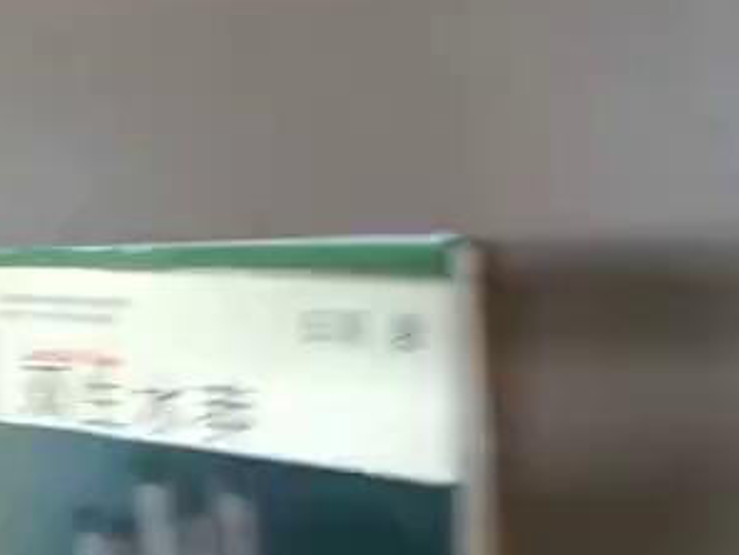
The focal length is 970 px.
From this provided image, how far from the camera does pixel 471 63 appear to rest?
0.296 meters

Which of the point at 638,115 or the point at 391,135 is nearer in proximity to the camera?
the point at 638,115

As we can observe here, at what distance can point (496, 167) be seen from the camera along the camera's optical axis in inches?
11.61

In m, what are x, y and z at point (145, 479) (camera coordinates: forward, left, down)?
(0.284, 0.067, 0.060)

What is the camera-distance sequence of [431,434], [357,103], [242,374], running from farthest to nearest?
[357,103] > [242,374] > [431,434]

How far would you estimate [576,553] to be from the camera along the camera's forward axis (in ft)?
0.958

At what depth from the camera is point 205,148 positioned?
1.095ft

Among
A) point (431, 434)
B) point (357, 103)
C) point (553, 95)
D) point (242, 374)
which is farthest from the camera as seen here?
point (357, 103)

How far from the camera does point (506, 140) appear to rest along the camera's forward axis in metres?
0.294

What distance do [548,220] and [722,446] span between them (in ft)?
0.269

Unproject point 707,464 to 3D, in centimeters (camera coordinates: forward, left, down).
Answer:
(27.6, -9.7, 5.4)

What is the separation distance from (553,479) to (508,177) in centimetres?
9.3

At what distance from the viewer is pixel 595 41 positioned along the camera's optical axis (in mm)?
282

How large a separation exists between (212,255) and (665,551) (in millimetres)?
158

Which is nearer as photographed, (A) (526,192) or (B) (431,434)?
(B) (431,434)

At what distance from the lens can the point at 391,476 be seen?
247 millimetres

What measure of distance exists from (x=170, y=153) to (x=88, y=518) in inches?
5.02

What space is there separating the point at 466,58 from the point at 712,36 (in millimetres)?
71

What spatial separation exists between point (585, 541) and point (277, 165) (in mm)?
155

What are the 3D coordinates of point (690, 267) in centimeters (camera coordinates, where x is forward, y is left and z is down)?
(27.5, -9.1, -0.3)

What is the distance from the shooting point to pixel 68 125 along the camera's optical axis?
355mm

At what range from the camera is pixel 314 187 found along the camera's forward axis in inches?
12.55

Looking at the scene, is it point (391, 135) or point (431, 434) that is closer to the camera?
point (431, 434)
